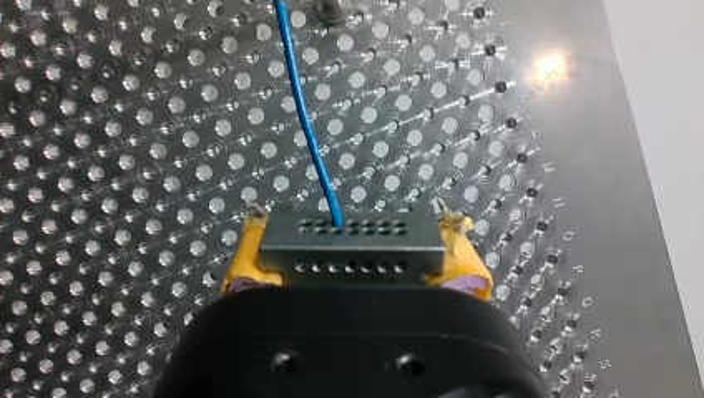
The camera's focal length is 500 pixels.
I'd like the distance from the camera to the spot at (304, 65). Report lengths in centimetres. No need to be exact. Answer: 27 cm
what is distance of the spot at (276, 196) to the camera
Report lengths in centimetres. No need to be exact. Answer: 29 cm
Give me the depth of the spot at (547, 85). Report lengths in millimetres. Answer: 267 mm
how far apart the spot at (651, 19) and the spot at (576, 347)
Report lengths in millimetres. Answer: 185 mm
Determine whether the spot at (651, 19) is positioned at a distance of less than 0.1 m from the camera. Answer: no
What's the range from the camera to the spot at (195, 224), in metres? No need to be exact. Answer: 0.29 m
